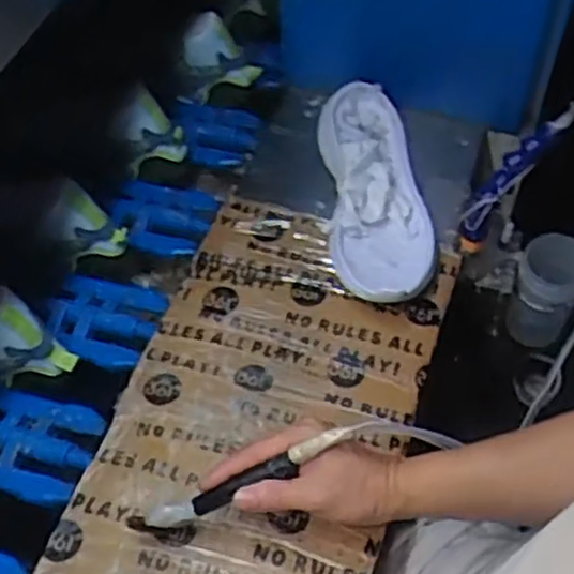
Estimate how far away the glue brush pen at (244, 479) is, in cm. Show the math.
Edge pixels: (146, 526), (354, 432)
Actual span across the line of sight ≈ 16.8 cm
Apparent span = √((354 - 146)² + (526 - 432)²) = 228 px
Focal length ≈ 790 px
Depth = focal length · actual span / apparent span = 790 · 16.8 / 228 = 58.2 cm
